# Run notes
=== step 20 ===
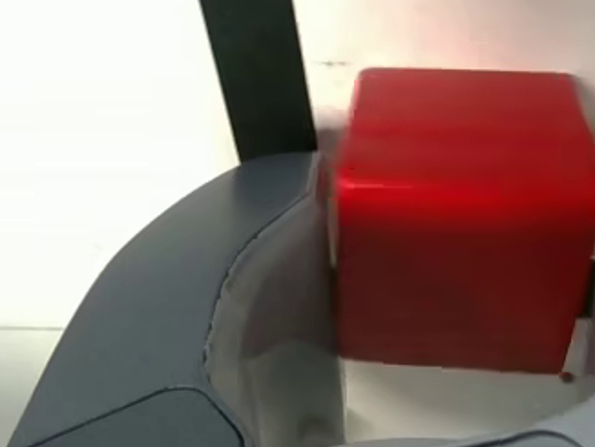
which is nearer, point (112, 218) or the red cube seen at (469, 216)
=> the red cube seen at (469, 216)
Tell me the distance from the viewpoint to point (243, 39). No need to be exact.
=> about 140 millimetres
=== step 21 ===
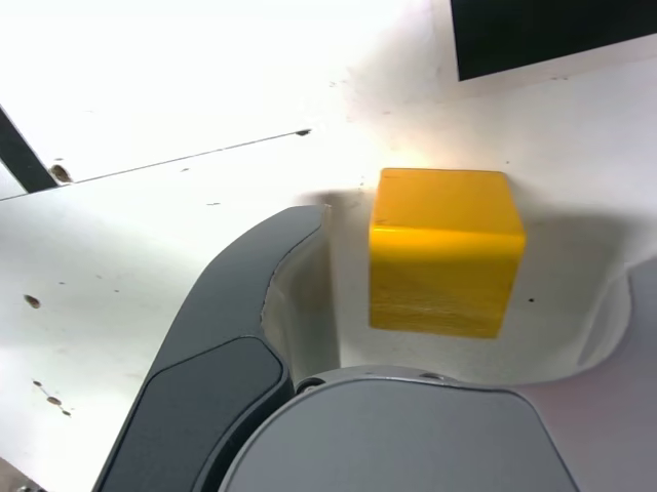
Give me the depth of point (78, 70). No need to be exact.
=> about 141 millimetres
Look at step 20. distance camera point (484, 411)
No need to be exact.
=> about 189 millimetres
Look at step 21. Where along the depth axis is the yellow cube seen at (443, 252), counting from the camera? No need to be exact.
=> about 110 millimetres
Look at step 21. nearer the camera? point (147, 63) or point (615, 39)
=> point (615, 39)
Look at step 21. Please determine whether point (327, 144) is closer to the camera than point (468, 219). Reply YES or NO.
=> NO
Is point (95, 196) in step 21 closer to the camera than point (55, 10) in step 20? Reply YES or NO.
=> NO
